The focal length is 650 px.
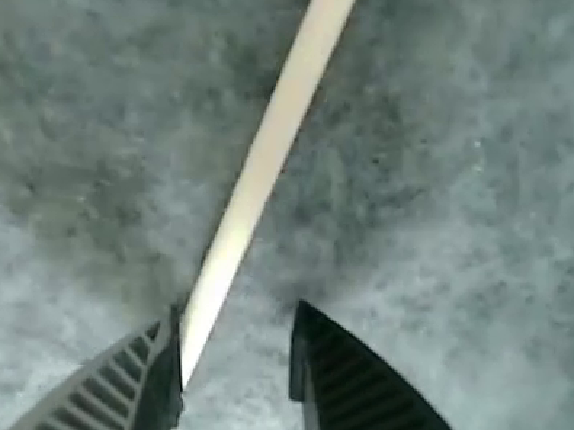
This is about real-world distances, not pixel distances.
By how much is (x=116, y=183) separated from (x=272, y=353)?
4.9 cm

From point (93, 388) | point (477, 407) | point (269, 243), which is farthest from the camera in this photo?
point (477, 407)

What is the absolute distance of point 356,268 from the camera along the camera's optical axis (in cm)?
12.9

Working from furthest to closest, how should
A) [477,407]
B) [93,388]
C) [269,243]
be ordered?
1. [477,407]
2. [269,243]
3. [93,388]

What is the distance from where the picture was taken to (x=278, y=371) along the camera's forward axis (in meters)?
0.137

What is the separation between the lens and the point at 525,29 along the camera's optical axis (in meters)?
0.113

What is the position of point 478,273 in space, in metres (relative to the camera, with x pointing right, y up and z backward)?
(0.038, -0.012, -0.134)

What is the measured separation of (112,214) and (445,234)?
6.3 cm

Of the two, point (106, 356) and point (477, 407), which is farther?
point (477, 407)

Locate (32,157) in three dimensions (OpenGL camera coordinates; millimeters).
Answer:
(-43, 10, -109)

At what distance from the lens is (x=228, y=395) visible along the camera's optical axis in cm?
13.8

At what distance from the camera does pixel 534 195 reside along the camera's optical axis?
127 mm

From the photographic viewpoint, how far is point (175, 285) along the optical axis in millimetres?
125

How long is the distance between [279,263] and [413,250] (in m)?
0.026

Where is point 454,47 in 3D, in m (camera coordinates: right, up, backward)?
(0.028, 0.028, -0.112)

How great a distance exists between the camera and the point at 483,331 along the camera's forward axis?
0.140 m

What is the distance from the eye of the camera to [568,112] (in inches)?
4.76

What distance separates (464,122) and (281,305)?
4.8 cm

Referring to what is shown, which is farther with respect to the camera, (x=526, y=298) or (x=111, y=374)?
(x=526, y=298)

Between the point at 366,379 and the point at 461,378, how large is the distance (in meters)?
0.047

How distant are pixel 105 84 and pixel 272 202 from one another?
0.036 meters

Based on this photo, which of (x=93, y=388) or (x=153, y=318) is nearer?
(x=93, y=388)

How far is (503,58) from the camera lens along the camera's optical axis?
4.51 inches
